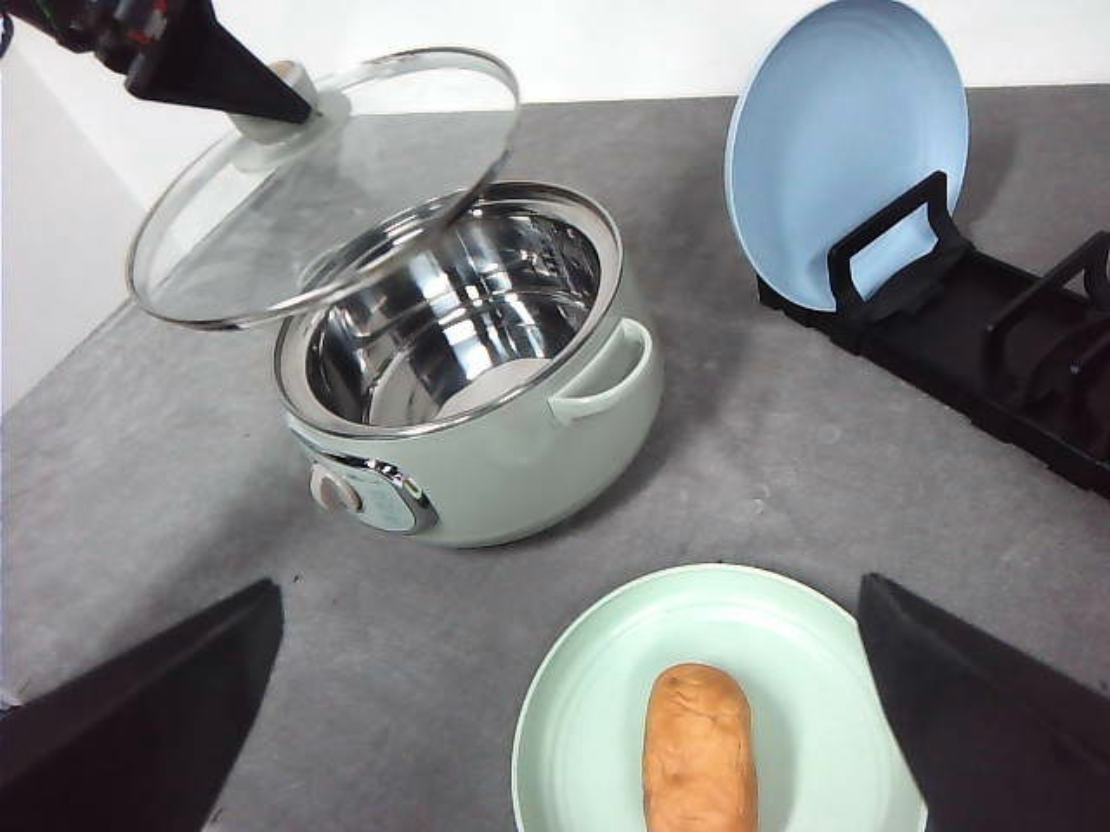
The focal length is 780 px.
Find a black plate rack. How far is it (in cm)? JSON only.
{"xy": [996, 338], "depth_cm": 44.7}
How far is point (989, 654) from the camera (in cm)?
8.6
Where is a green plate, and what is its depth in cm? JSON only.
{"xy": [829, 767], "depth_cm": 38.1}
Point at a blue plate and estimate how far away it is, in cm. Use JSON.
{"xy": [850, 113], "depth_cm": 53.8}
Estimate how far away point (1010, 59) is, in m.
0.68
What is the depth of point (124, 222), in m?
1.56
